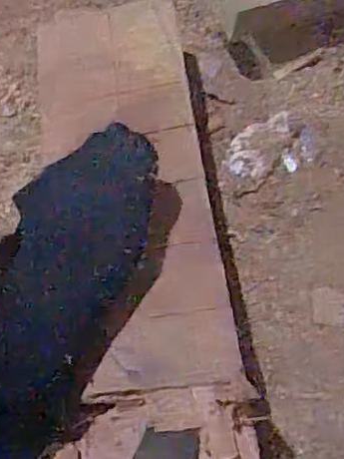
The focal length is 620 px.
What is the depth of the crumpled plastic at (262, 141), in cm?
53.0
